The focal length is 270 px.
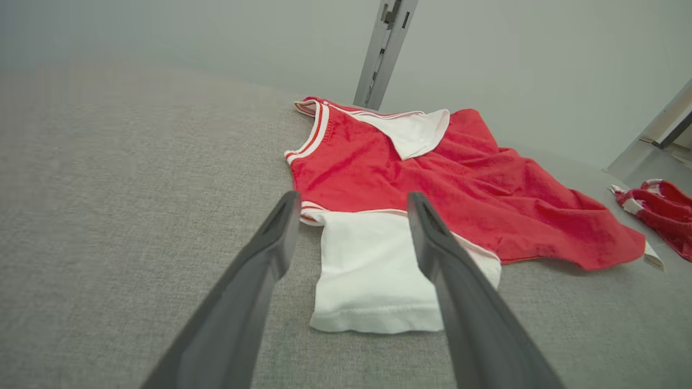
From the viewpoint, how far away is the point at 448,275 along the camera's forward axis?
0.230ft

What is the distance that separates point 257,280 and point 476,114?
43.3 cm

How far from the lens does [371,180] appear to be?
250mm

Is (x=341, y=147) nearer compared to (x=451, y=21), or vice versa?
(x=341, y=147)

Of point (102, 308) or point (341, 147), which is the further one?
point (341, 147)

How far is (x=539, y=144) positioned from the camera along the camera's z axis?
0.861 meters

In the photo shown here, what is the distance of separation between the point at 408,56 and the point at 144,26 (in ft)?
2.033

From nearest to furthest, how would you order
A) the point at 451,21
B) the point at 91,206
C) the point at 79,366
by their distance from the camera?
the point at 79,366, the point at 91,206, the point at 451,21

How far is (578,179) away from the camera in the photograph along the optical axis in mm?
435

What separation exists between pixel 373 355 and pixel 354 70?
650 millimetres

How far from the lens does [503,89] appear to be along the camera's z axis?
0.731 meters

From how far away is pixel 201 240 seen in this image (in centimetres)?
17.3

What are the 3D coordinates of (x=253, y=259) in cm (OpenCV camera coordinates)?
(-2.5, 2.1, 7.2)

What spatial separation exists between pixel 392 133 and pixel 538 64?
655mm

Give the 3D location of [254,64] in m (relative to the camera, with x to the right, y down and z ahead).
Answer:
(-0.224, -0.298, 0.639)

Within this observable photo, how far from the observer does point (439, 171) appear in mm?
285

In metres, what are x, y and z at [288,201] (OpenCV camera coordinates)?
(-0.021, 0.006, 0.098)

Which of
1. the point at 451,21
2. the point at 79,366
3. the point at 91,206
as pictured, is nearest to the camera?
the point at 79,366

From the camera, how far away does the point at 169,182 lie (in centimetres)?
20.0

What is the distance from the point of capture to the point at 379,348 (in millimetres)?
155

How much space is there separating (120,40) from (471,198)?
0.797 m

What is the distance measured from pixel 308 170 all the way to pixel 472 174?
0.192m

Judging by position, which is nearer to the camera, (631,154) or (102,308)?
(102,308)
